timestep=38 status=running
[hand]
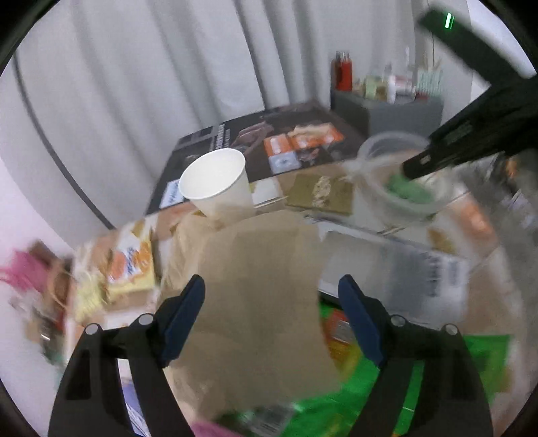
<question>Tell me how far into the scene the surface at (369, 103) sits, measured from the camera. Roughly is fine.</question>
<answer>approximately 60 centimetres</answer>
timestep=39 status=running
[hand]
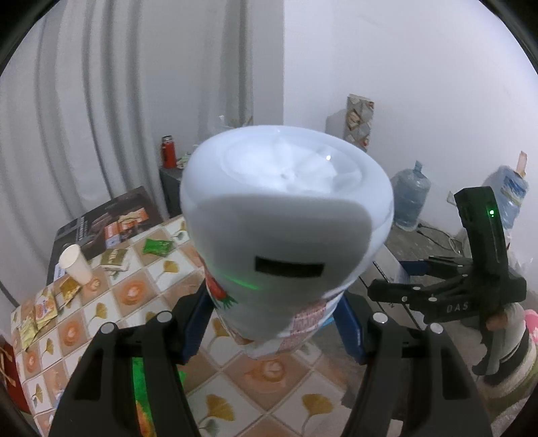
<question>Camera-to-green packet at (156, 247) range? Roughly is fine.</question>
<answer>approximately 44 centimetres</answer>
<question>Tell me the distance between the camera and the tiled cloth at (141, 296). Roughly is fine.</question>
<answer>approximately 33 centimetres</answer>
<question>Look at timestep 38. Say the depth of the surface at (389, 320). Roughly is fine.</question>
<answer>approximately 7 centimetres</answer>
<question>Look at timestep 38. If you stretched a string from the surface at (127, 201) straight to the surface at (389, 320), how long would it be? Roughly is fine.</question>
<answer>approximately 108 centimetres</answer>
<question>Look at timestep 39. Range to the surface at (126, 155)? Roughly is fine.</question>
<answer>approximately 81 centimetres</answer>
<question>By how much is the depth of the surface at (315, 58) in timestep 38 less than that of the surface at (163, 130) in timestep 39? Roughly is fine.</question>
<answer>35 centimetres</answer>
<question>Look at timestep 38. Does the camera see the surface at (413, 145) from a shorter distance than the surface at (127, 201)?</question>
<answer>yep</answer>
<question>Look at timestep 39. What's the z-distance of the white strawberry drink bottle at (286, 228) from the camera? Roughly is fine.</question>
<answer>approximately 5 centimetres</answer>
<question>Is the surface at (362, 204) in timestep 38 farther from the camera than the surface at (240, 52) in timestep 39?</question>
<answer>nope</answer>
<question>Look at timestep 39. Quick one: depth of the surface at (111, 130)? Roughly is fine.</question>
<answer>approximately 68 centimetres</answer>
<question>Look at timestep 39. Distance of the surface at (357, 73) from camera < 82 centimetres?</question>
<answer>nope</answer>
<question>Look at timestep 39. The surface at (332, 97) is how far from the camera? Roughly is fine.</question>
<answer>approximately 133 centimetres</answer>
